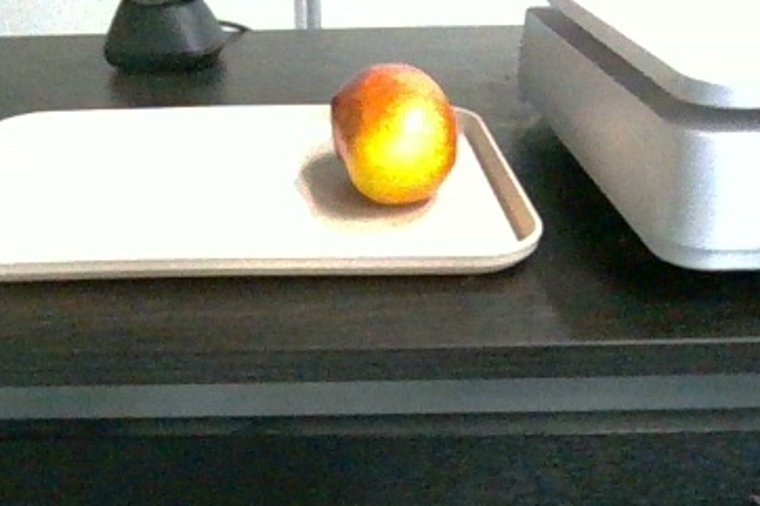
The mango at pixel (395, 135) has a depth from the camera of 40.7 cm.
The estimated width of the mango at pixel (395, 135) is 6.4 cm.
